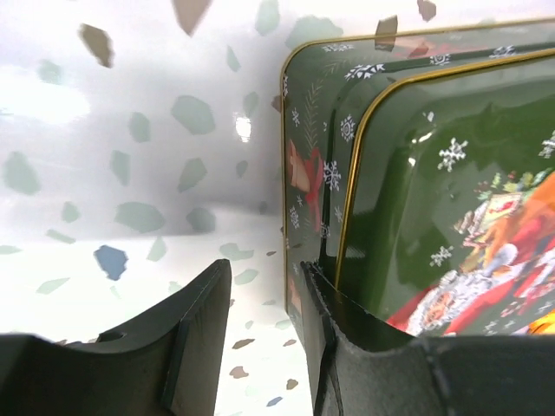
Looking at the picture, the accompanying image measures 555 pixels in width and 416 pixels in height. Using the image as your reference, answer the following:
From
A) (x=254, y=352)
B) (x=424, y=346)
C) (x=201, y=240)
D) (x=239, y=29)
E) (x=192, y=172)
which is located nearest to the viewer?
(x=424, y=346)

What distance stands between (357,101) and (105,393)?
0.277ft

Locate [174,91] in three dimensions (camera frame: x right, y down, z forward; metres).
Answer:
(-0.039, -0.043, 0.120)

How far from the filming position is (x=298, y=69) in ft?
0.393

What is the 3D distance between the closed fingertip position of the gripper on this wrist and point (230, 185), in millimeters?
39

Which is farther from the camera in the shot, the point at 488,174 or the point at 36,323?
the point at 36,323

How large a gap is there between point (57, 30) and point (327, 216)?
101 millimetres

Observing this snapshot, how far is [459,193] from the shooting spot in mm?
95

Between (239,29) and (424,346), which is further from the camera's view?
(239,29)

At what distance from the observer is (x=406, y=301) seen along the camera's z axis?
0.118m

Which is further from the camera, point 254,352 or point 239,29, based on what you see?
point 254,352

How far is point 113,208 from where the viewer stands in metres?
0.138

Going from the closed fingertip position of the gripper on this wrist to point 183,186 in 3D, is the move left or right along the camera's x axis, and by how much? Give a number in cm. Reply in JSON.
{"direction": "left", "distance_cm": 3.4}

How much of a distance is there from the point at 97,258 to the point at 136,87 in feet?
0.259

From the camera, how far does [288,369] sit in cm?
26.9

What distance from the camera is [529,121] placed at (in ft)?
0.294

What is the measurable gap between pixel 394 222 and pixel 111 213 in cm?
11.1

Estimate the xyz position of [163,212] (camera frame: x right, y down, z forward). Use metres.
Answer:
(-0.052, 0.001, 0.147)

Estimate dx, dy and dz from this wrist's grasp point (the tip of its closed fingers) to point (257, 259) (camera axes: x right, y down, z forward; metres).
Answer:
(-0.005, 0.002, 0.036)

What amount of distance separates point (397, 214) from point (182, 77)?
0.086 metres

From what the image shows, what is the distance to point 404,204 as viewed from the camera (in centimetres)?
8.9

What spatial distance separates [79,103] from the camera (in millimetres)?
112

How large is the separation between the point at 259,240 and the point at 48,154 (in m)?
0.098

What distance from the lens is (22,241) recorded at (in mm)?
132

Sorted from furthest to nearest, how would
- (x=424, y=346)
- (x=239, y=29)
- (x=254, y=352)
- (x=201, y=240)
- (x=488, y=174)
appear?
1. (x=254, y=352)
2. (x=201, y=240)
3. (x=239, y=29)
4. (x=488, y=174)
5. (x=424, y=346)

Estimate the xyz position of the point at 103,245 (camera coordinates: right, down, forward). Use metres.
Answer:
(-0.078, 0.015, 0.146)

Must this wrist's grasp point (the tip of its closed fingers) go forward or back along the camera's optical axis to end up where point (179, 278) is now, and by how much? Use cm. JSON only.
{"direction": "forward", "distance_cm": 2.4}
